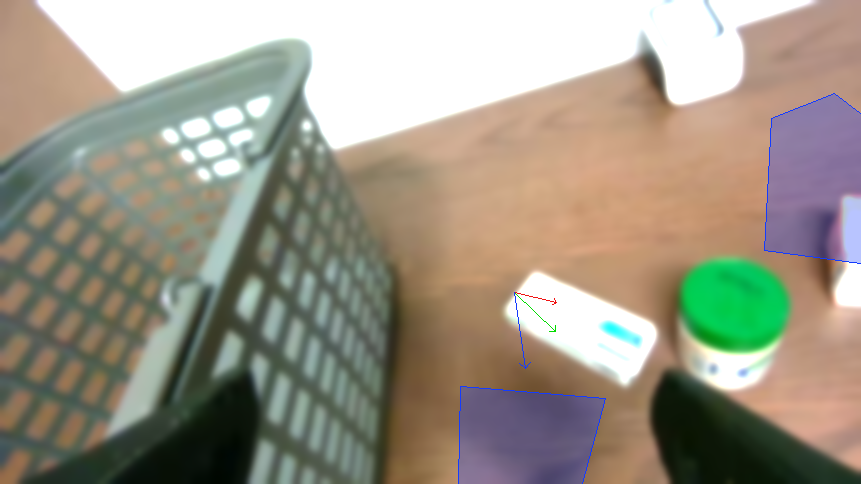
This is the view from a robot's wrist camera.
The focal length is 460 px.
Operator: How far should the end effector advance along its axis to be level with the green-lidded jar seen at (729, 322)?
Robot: 17.4 cm
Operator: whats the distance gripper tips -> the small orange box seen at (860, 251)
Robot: 38.9 cm
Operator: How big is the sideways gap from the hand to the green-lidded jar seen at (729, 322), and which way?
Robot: Right: 18.2 cm
